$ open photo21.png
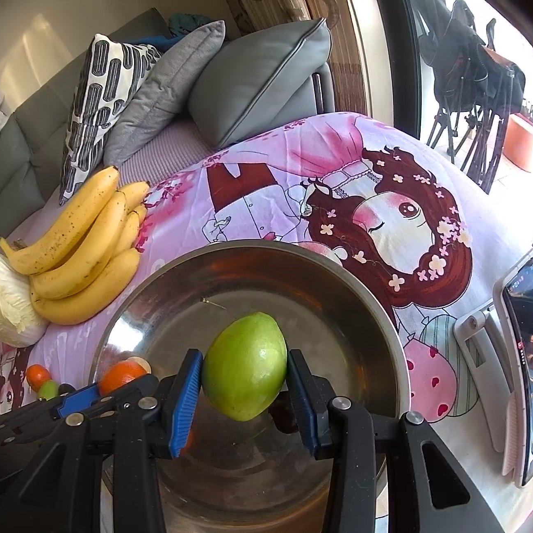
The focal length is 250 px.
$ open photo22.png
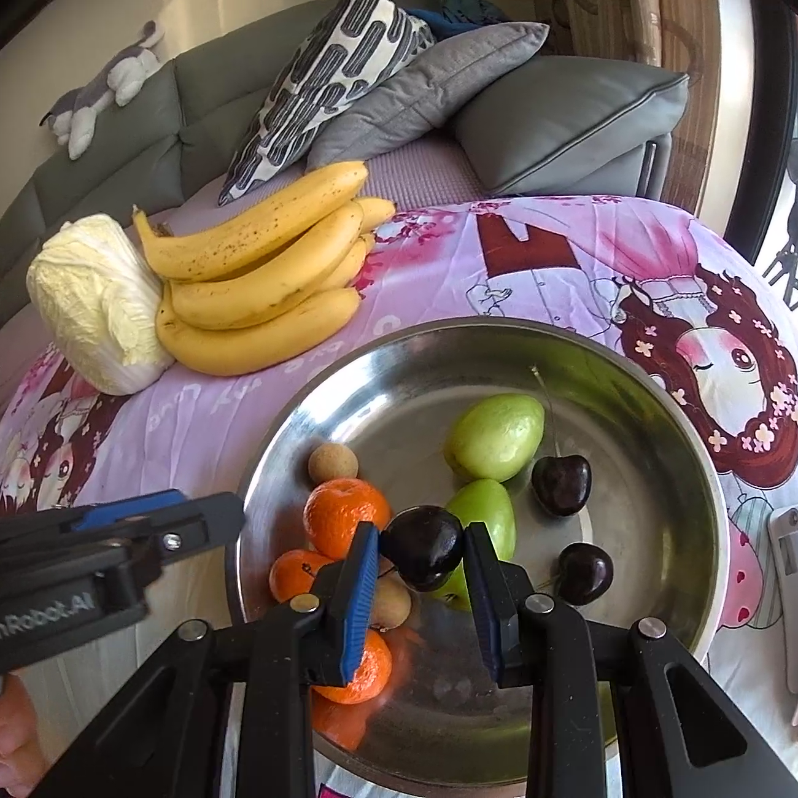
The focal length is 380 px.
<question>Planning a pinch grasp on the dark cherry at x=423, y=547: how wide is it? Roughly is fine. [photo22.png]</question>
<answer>roughly 3 cm</answer>
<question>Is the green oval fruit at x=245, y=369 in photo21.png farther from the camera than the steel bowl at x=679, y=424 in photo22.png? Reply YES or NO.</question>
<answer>NO</answer>
